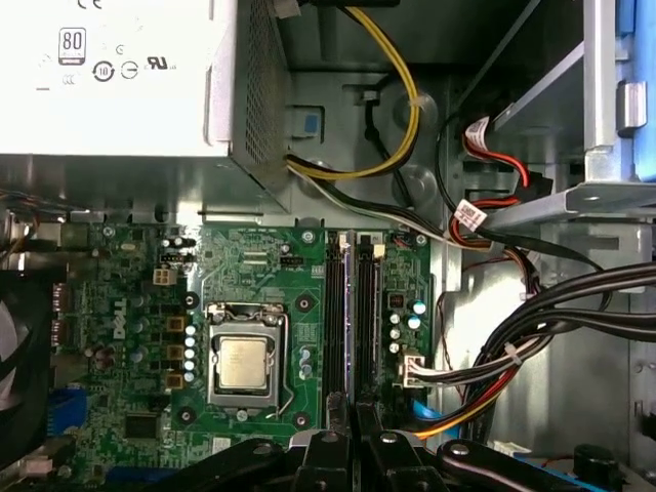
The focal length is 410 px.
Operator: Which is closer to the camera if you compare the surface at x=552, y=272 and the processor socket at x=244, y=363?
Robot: I'd say the surface at x=552, y=272.
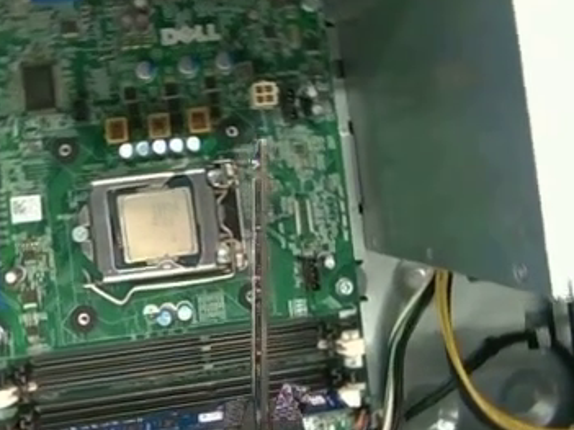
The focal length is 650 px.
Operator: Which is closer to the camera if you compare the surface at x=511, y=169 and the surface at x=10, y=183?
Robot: I'd say the surface at x=511, y=169.
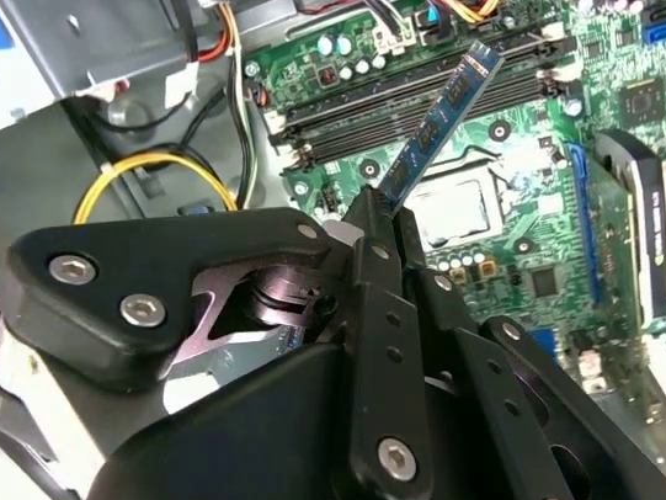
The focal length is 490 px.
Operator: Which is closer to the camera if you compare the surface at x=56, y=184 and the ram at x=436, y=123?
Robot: I'd say the ram at x=436, y=123.
